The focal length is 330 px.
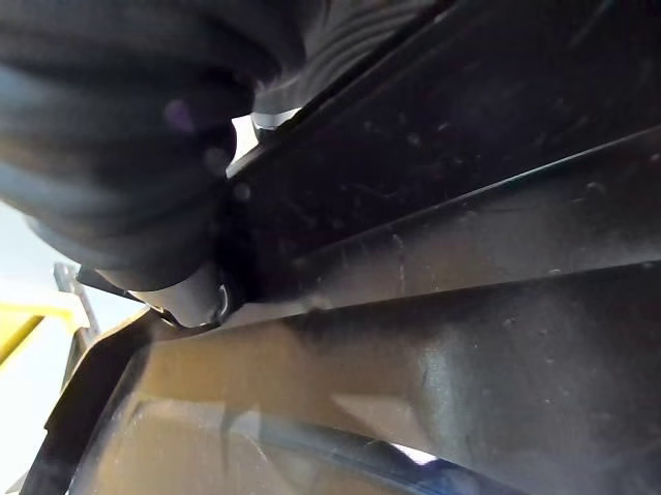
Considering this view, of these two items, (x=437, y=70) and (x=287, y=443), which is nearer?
(x=437, y=70)

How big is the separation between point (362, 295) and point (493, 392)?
0.125ft

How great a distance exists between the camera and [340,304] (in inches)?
3.73

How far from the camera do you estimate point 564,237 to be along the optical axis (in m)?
0.07

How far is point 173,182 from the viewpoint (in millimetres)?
60

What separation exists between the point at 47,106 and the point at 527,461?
3.76 inches

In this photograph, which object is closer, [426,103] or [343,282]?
[426,103]

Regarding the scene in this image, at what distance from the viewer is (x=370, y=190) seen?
0.08m

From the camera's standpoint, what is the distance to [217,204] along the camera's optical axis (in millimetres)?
79

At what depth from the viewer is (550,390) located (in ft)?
0.20

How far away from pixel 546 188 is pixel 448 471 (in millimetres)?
62

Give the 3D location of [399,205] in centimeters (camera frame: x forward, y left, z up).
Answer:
(8.5, -1.8, 1.1)

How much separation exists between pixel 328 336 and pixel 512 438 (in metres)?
0.05

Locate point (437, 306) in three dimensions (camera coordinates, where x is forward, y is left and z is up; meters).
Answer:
(0.078, -0.025, -0.014)

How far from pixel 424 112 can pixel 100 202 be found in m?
0.06

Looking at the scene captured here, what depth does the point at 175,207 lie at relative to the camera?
0.07 metres

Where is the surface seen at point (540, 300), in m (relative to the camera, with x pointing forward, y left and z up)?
(0.066, -0.041, -0.010)

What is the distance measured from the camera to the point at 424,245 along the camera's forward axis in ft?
0.28

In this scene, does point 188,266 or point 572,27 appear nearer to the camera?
point 572,27

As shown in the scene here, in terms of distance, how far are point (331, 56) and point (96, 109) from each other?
46 millimetres

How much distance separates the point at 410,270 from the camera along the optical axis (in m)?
0.09
